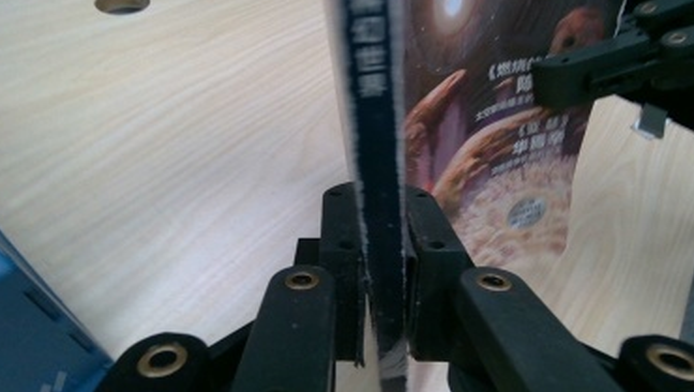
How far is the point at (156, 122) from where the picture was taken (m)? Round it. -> 0.29
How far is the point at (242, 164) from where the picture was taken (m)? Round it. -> 0.28
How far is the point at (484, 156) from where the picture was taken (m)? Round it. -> 0.18
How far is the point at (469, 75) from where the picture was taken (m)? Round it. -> 0.16
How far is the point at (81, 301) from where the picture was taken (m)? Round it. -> 0.21
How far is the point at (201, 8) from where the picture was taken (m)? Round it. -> 0.40
